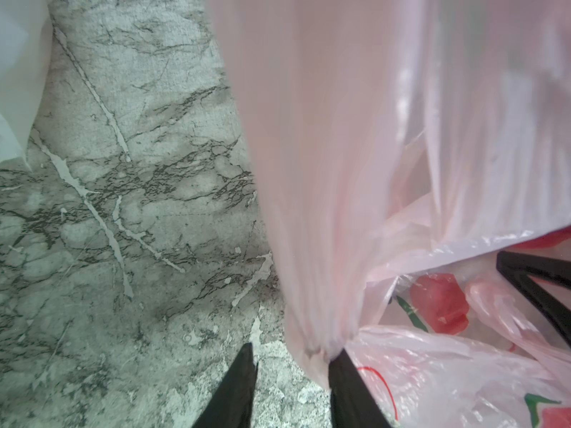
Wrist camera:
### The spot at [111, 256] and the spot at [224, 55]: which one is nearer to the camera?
The spot at [111, 256]

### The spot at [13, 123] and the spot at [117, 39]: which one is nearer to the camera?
The spot at [13, 123]

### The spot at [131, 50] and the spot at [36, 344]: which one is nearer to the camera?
The spot at [36, 344]

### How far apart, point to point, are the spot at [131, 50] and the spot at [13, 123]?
116 millimeters

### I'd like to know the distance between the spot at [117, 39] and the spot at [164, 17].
48 millimeters

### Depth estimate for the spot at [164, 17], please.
234 millimeters

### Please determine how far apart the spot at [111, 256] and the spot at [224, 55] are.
194 millimeters

